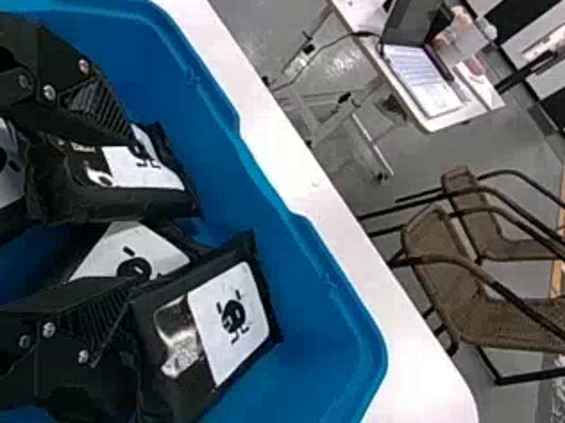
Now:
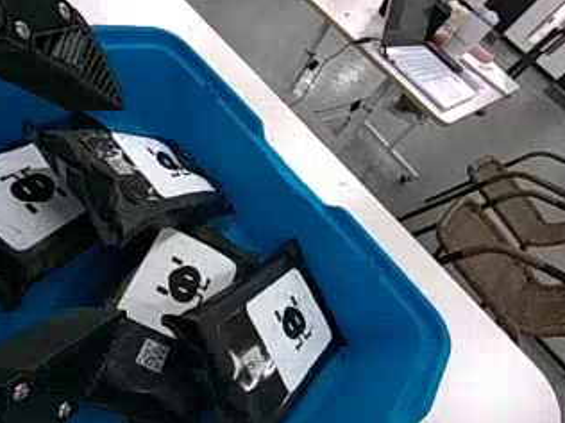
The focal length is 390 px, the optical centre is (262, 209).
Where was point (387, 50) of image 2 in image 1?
[384, 48]
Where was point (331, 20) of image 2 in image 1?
[334, 7]
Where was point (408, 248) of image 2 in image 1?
[367, 257]
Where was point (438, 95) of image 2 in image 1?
[426, 102]
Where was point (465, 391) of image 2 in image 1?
[396, 402]
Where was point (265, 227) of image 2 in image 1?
[227, 224]
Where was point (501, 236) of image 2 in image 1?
[461, 246]
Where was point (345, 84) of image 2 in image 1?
[339, 71]
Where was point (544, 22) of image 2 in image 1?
[539, 41]
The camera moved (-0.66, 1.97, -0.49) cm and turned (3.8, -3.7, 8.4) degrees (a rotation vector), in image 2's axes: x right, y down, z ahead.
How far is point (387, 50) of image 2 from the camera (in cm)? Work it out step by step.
In image 1: (384, 48)
Lens distortion: small
Corrected for the turn = (384, 48) rotated by (-3.8, 3.7, -8.4) degrees = (385, 57)
Disparity in y = 57 - 50 = 7 px, too small to triangulate
Depth by eye ≈ 103.3 cm
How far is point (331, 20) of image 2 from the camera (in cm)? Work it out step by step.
In image 1: (334, 7)
Lens distortion: small
Corrected for the turn = (334, 7) rotated by (-3.8, 3.7, -8.4) degrees = (330, 27)
Disparity in y = 27 - 20 = 7 px, too small to triangulate
Depth by eye ≈ 104.0 cm
